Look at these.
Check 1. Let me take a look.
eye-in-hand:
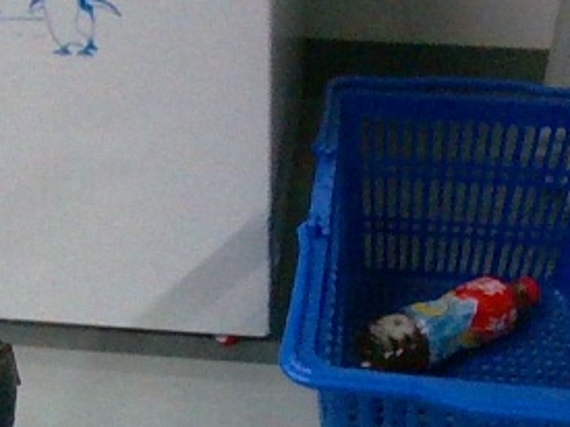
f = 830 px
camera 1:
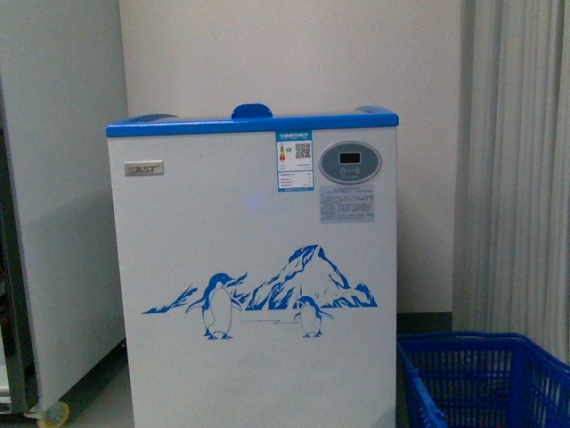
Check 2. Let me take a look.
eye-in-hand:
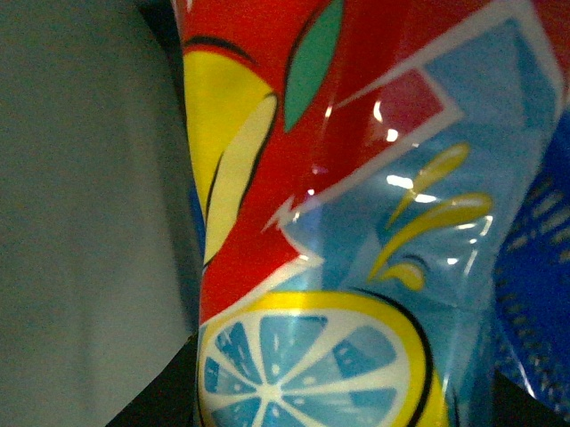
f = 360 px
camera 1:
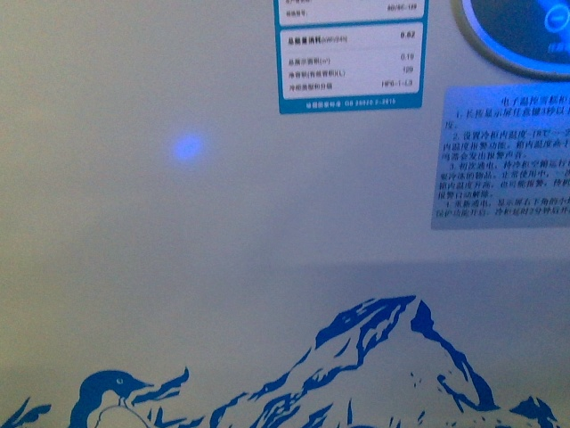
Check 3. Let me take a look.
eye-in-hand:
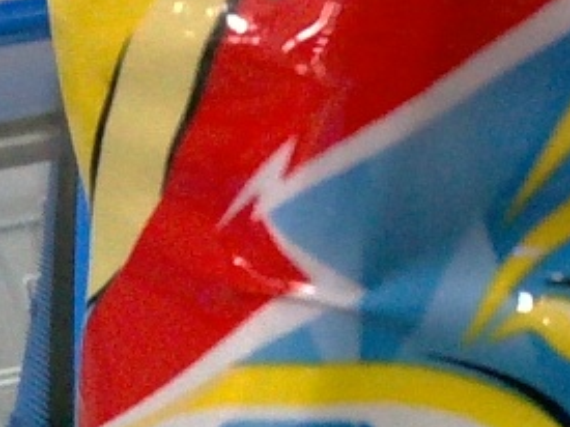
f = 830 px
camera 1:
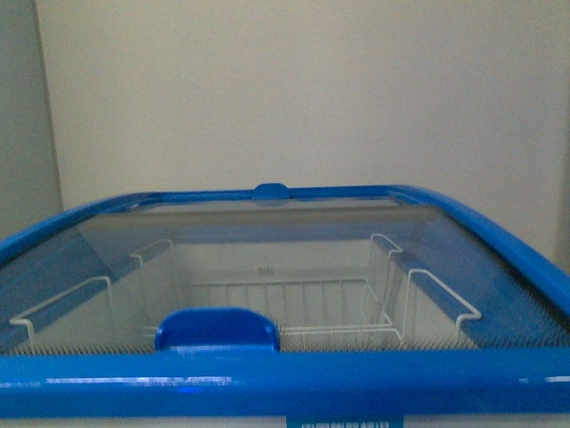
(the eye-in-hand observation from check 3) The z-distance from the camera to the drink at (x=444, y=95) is 61mm.
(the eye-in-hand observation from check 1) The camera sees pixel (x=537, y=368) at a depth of 854mm.
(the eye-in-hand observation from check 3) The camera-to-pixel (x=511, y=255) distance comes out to 65mm.
